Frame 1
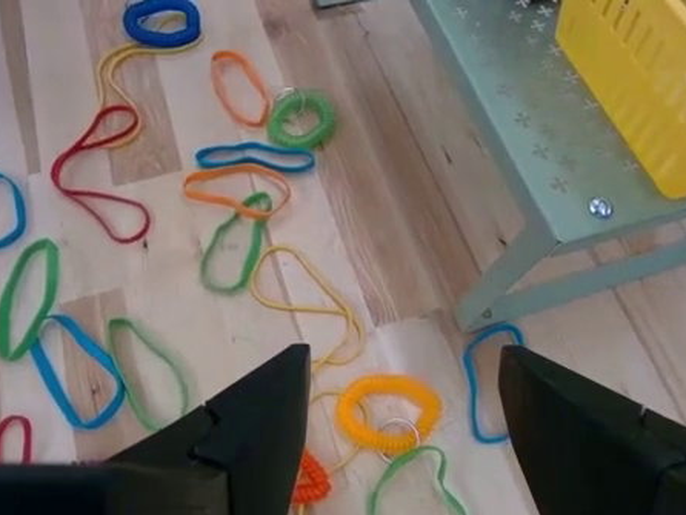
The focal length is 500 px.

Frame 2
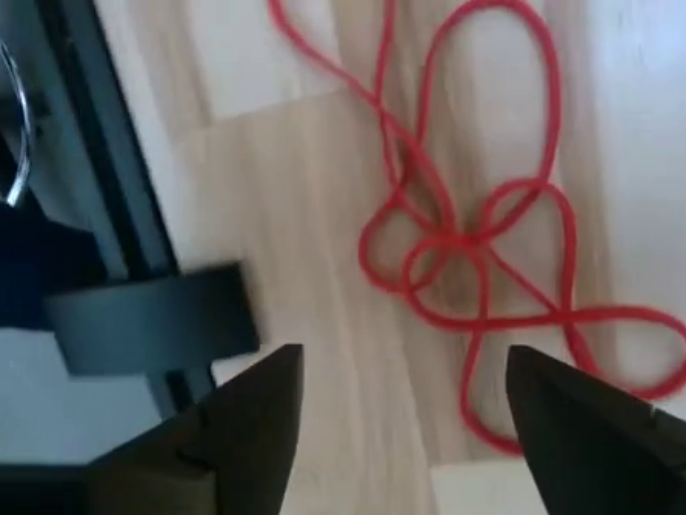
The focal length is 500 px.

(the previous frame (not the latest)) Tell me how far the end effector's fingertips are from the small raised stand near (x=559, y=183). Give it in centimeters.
11.7 cm
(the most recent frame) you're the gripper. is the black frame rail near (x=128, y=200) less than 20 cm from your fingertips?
Yes
